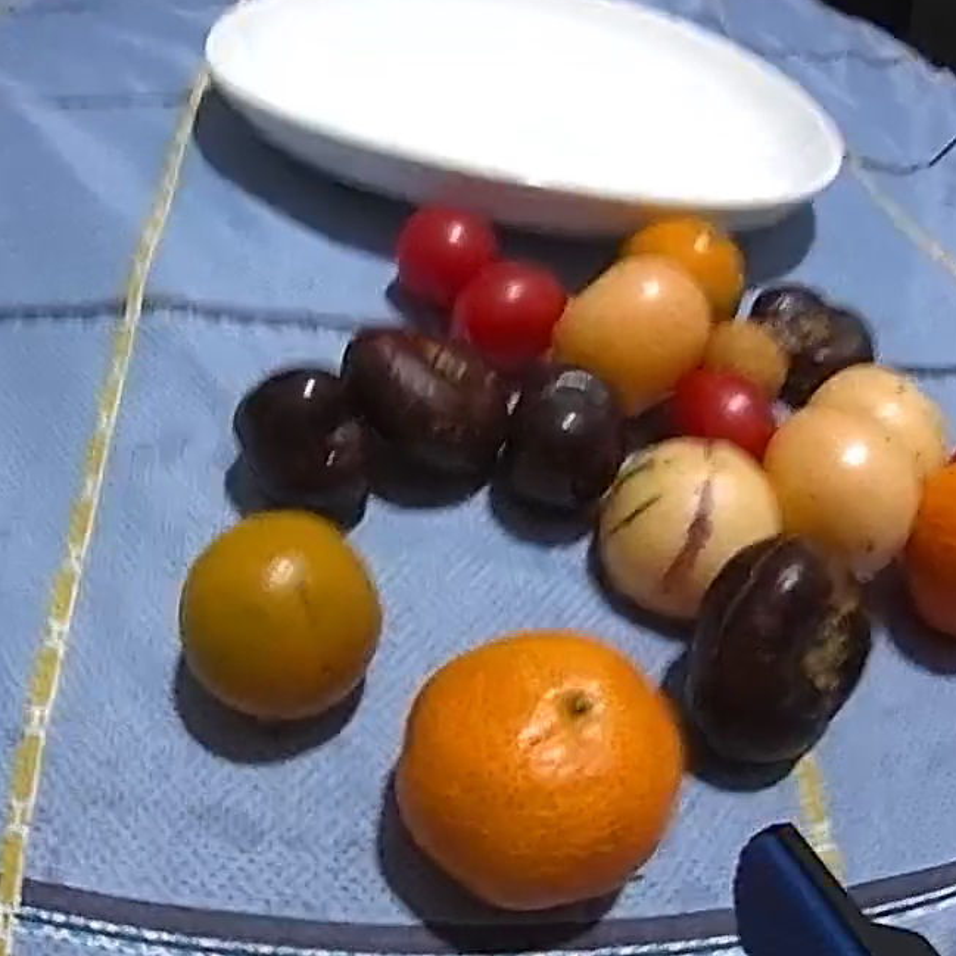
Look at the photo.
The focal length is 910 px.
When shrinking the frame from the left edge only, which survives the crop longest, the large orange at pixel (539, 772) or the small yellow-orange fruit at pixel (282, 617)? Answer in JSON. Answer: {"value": "the large orange"}
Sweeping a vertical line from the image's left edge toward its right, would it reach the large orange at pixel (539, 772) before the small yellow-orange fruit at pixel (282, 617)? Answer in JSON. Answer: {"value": "no"}
